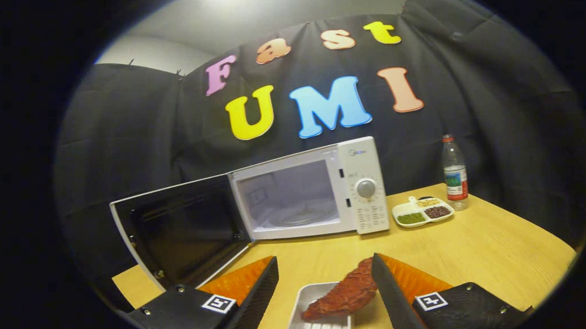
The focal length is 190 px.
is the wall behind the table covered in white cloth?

no, it's black

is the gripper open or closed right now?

it's open

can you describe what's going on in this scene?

a gripper with orange fingers is over a wooden table, near a reddish-brown piece of food at a white tray. behind it there's a white microwave with its door open, plus a divided dish of small foods and a clear plastic bottle. colorful letters spelling 'fast umi' hang on a black cloth backdrop.

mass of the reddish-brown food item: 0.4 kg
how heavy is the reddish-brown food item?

0.4 kg

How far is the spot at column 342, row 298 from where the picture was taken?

13.5 cm, roughly.

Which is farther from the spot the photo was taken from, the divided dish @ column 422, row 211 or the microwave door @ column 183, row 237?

Probably the divided dish.

